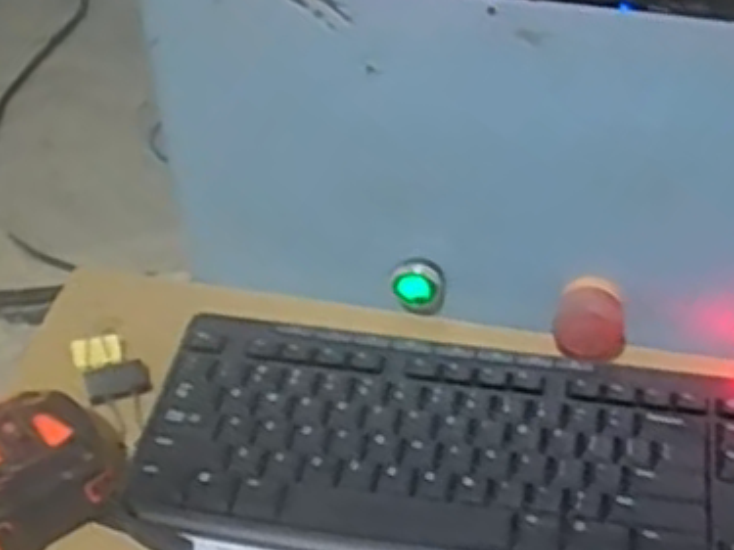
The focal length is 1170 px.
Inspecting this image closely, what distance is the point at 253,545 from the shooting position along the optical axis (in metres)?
0.573

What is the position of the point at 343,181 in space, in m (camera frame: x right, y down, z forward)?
(-0.012, -0.051, 0.656)

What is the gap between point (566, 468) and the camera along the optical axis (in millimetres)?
589

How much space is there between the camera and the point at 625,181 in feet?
2.069

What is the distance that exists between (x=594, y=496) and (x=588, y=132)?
19.1cm

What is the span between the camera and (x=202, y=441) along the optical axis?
0.610m

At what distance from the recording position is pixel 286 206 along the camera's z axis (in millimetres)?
672

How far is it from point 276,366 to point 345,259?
3.11 inches

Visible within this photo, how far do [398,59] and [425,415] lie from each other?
0.604 feet

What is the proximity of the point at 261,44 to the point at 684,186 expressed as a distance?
23.3 cm

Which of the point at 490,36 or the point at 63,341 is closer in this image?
the point at 490,36

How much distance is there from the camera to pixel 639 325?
2.218ft

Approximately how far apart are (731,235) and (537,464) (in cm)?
16.8

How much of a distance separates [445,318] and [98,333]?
199 millimetres

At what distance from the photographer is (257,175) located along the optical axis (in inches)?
26.09

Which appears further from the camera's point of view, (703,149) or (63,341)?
(63,341)

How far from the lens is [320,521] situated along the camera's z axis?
0.576m

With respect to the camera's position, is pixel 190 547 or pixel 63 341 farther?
pixel 63 341

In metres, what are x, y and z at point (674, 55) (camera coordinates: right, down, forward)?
(0.149, -0.106, 0.565)

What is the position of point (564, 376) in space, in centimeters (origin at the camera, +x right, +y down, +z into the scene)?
(10.9, 5.6, 63.8)

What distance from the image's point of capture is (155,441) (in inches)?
24.23
